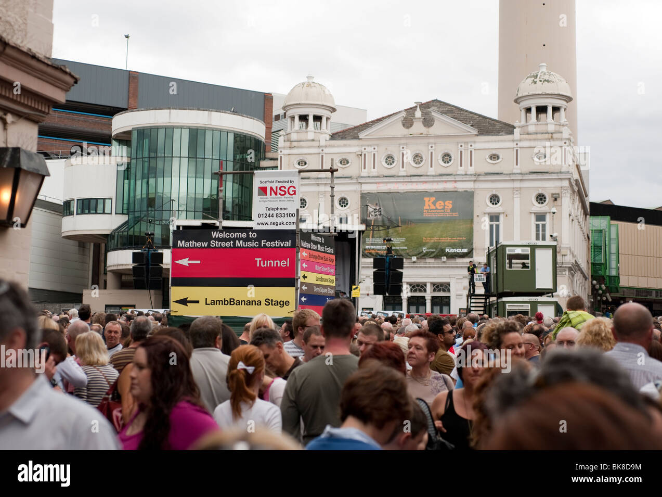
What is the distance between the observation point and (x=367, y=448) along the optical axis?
3461 mm

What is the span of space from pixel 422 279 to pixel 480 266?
5.10m

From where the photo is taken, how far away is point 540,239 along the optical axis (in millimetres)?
64341

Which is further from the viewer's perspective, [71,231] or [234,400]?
[71,231]

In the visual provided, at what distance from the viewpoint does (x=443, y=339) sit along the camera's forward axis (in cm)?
1007

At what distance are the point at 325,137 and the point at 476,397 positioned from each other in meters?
65.5

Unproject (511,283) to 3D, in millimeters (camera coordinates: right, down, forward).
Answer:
(7831, 1511, 34232)

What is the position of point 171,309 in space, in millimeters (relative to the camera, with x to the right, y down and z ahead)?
(-3456, 1321, 17119)

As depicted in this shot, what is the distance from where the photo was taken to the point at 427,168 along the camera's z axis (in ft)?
218

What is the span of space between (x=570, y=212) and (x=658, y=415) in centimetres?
6699

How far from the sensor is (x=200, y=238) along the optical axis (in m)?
17.6

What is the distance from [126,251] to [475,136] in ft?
101

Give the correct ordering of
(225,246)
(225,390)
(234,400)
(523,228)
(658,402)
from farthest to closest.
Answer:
1. (523,228)
2. (225,246)
3. (225,390)
4. (234,400)
5. (658,402)

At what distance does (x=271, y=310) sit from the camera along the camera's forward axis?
55.4 feet

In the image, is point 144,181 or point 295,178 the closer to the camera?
point 295,178

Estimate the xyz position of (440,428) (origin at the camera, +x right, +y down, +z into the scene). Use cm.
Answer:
(73, 119, 525)

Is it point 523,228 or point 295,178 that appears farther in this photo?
point 523,228

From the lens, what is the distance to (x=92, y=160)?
67.2m

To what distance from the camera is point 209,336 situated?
6.58 meters

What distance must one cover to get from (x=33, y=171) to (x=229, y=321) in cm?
1032

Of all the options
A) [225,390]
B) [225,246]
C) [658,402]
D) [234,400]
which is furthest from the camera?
[225,246]

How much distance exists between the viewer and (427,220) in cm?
6508

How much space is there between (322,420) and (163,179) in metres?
62.1
